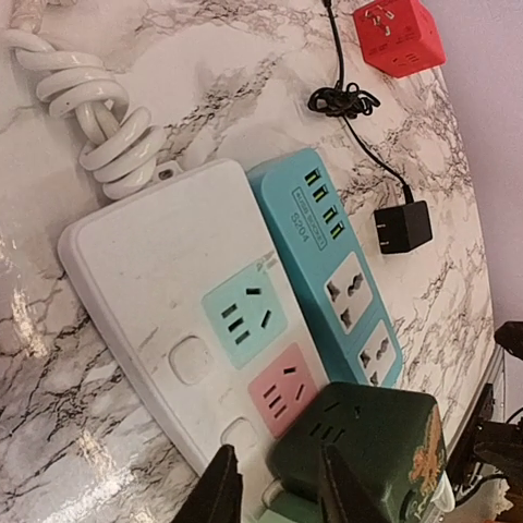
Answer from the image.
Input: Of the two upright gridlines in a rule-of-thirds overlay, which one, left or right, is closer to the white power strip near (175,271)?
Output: Left
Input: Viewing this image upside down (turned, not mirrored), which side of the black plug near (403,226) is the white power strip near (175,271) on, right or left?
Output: Right
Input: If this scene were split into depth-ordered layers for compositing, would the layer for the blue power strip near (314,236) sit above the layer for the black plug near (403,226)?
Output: Yes
